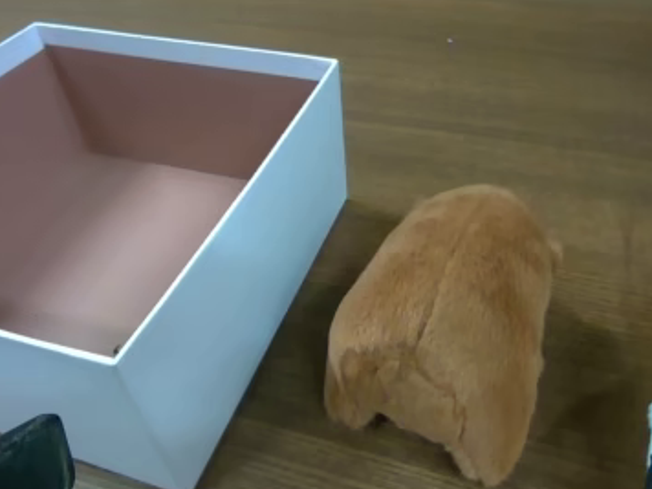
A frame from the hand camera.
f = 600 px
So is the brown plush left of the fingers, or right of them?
That's right.

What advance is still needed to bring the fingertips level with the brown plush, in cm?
Looks like 8.9 cm.

